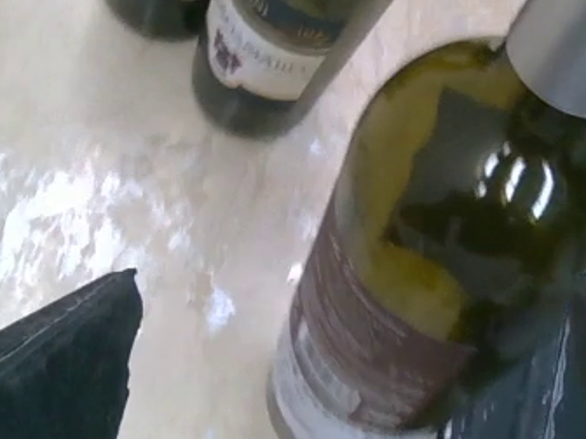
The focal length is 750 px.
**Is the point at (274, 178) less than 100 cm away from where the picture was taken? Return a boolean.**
True

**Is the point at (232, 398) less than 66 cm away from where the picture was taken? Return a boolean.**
True

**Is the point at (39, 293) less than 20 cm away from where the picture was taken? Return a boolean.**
False

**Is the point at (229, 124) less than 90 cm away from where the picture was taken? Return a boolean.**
True

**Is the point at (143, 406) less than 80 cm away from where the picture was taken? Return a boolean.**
True

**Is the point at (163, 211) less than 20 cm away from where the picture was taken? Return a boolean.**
False

